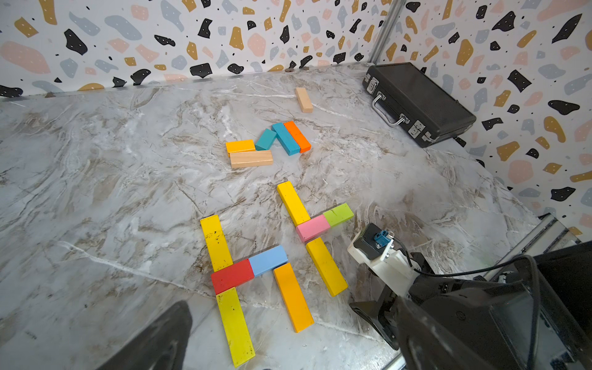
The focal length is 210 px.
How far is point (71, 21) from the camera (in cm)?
40.7
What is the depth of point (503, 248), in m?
0.463
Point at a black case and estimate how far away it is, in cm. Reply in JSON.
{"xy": [434, 117], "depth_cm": 56.2}
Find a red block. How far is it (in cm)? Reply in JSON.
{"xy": [237, 274], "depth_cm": 32.1}
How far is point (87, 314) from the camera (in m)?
0.276
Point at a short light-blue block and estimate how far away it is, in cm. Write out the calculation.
Position in the image: (272, 257)
Endpoints: (251, 267), (285, 252)
Size in the image = sqrt((285 - 251)^2 + (267 - 252)^2) = 37 px
Actual size: about 5.9 cm
Depth = focal length * actual size / size in the image = 210 * 5.9 / 37 = 33.5 cm
